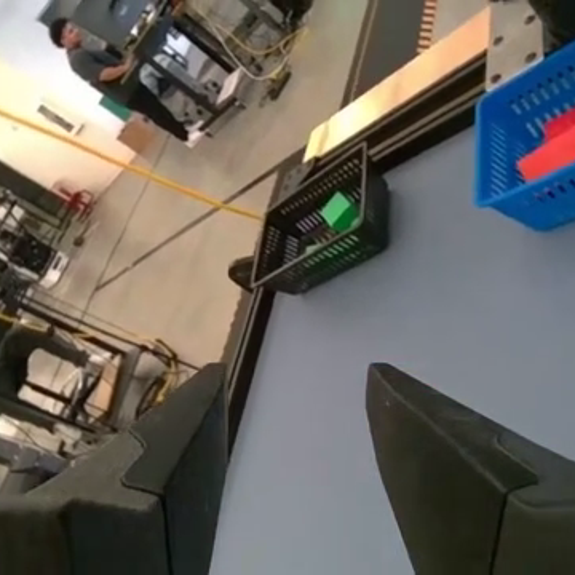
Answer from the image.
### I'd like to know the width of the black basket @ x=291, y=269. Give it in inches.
6.3 inches

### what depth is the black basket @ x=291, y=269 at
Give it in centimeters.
51.8 centimeters

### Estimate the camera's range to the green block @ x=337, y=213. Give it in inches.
20.4 inches

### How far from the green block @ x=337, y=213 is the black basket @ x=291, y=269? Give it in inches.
2.9 inches

